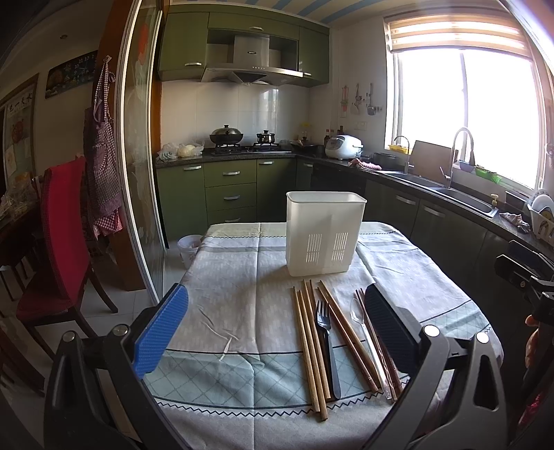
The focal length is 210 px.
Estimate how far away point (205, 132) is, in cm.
198.1
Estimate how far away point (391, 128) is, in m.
1.554
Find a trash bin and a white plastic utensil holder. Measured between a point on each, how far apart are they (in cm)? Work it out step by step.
Trash bin: at (189, 248), depth ≈ 160.4 cm
White plastic utensil holder: at (324, 234), depth ≈ 37.9 cm
Offset in the image plane ≈ 79.0 cm
Depth offset = 160.4 - 37.9 = 122.5 cm
Total distance = √(offset in the image plane² + depth offset²) = √(79.0² + 122.5²) = 145.8 cm
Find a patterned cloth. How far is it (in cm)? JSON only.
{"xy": [235, 312], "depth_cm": 32.7}
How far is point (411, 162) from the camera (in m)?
1.328
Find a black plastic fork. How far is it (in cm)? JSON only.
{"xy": [327, 343], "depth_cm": 26.9}
